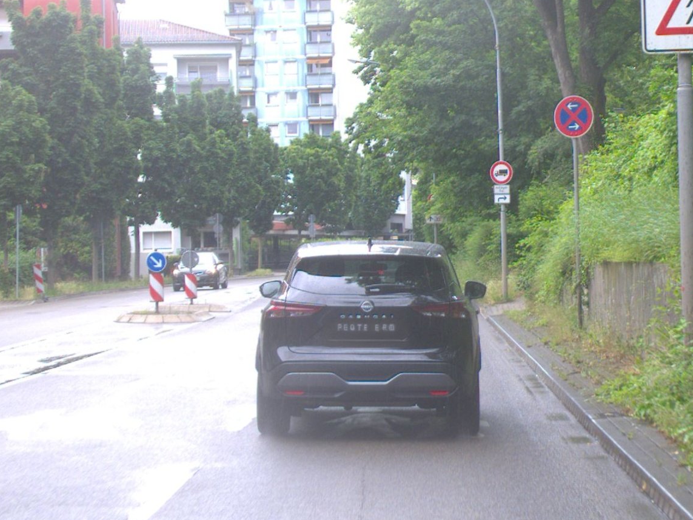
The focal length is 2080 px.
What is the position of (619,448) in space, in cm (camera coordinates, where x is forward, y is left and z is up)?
(1594, -210, -144)

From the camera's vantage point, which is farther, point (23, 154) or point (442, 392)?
point (23, 154)

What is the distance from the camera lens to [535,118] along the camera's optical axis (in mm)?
61661

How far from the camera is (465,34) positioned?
62343mm

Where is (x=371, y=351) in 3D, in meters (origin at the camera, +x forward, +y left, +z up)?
(15.81, -0.19, -0.69)

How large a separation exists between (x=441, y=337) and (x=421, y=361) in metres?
0.24

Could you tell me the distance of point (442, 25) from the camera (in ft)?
213

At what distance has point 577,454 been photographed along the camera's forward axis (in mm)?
15837

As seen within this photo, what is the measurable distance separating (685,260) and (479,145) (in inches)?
1793

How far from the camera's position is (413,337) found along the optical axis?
52.0 ft

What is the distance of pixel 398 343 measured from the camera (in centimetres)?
1574

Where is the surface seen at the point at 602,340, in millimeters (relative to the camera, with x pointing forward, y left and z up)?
(27938, -3448, -1070)

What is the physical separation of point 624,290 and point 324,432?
11.5 meters

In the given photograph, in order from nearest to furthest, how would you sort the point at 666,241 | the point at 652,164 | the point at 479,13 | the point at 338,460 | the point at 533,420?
the point at 338,460 → the point at 533,420 → the point at 666,241 → the point at 652,164 → the point at 479,13

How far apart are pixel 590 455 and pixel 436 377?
1309mm

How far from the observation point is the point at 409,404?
15.9 meters

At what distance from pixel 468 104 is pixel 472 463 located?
4804cm

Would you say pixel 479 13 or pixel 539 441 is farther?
pixel 479 13

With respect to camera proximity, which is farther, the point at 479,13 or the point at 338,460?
the point at 479,13

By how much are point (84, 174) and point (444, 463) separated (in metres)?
65.2

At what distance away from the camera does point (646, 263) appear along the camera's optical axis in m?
24.4

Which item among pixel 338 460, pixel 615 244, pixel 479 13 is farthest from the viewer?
pixel 479 13

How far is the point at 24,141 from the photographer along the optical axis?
231 ft
